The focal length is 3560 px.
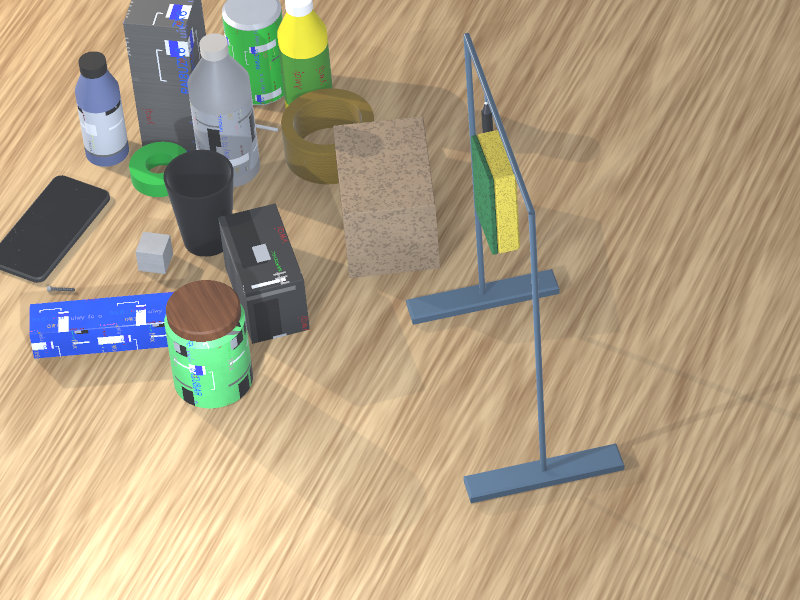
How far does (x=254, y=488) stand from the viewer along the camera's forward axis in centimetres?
360.9

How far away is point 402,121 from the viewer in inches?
150.52

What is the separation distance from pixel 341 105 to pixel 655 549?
2.281ft

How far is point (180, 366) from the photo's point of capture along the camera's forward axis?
364.8 centimetres

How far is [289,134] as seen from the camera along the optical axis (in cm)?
389.1

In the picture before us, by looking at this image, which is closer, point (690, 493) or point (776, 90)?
point (690, 493)

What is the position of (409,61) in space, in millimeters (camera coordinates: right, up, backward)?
(11, 270, -4030)

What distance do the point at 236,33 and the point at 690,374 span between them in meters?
0.651

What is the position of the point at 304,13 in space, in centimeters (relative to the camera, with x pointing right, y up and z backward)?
(-10.4, 31.2, -387.3)

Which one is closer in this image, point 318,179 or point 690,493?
point 690,493

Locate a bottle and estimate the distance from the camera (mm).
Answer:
(100,112), 3882 mm

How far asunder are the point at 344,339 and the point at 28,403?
1.107 feet

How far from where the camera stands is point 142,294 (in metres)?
3.752

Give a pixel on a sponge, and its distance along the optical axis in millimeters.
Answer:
[495, 192], 3387 millimeters

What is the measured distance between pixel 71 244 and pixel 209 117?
20.5cm

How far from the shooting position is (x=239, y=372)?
12.010 feet

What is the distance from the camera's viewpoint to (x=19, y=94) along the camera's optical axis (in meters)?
4.031

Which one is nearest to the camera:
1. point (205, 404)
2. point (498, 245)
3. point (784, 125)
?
point (498, 245)

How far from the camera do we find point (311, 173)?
3895 millimetres
